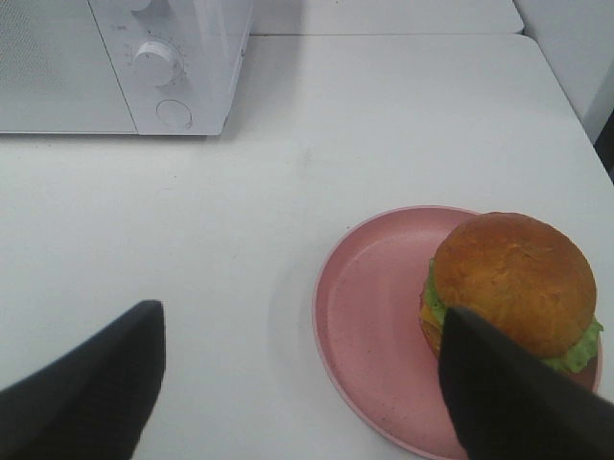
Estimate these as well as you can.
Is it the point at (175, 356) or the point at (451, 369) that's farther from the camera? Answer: point at (175, 356)
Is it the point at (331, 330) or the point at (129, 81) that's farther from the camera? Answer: point at (129, 81)
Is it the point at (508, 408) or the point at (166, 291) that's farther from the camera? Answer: point at (166, 291)
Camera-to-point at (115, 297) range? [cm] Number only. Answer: 40.7
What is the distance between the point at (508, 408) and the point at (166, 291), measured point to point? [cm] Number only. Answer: 35.5
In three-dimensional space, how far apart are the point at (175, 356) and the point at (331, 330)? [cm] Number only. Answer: 12.3
